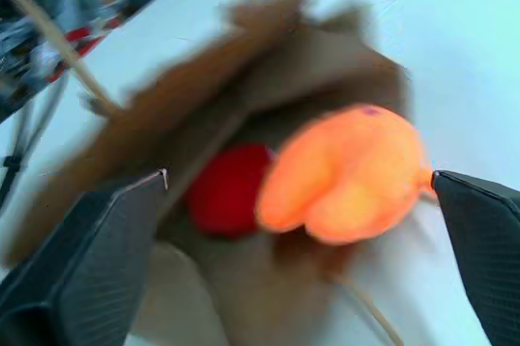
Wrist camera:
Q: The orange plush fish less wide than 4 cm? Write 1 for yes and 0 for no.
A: 0
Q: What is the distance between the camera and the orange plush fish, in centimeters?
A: 18.7
